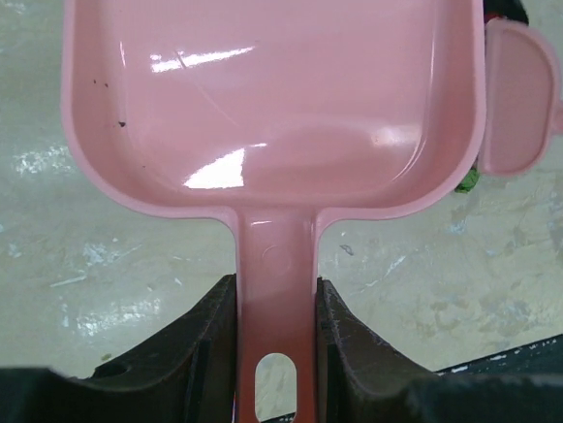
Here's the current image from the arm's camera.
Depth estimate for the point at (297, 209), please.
13.4 centimeters

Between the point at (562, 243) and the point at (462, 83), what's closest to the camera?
the point at (462, 83)

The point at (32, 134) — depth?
30.9 centimeters

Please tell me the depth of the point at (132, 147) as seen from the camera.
15.9 centimeters

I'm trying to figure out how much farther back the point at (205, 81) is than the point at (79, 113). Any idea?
2.1 centimeters

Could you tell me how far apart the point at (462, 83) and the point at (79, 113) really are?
13.1 centimeters

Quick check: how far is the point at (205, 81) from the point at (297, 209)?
6.5 centimeters

